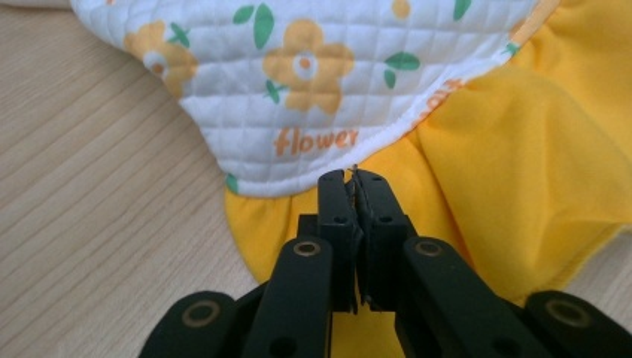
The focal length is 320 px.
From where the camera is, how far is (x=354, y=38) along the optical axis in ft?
0.318

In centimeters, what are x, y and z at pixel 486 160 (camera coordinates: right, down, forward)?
(5.1, -0.6, 9.7)

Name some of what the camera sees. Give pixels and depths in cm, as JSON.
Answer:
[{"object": "dress", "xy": [313, 76], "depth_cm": 9.5}]

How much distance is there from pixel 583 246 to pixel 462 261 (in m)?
0.049

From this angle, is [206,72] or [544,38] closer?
[206,72]

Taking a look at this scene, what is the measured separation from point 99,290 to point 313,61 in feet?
0.340

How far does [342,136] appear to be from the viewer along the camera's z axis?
102 mm

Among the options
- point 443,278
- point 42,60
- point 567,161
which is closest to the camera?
point 443,278

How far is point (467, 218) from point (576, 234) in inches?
1.10

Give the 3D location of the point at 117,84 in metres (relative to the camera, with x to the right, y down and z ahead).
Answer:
(-0.087, -0.041, 0.140)

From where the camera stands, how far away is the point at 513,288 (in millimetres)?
87

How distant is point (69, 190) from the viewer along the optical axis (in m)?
0.122

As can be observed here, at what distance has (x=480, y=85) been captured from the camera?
0.353ft

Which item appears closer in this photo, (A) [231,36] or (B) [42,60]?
(A) [231,36]

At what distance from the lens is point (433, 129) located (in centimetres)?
10.9

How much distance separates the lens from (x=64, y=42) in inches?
5.83

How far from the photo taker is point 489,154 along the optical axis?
0.097 meters

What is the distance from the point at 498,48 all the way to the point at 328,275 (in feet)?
0.360
